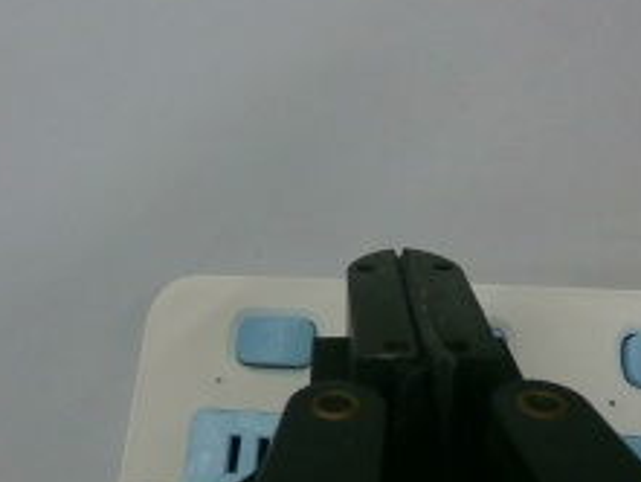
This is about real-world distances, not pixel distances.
distance from point column 337, row 184 to point column 268, row 27 is roughly 65 mm
Relative to the camera, point column 268, row 27 sits at a depth of 215 mm.
Of point column 532, row 33 and point column 395, row 274, the one farther from the camera is point column 532, row 33.
From where the picture was taken, point column 604, row 59 is about 191 mm away.
By my estimate, point column 337, row 184 is 189 mm from the camera.
Point column 181, row 1 lies at roughly 225 mm from the camera.
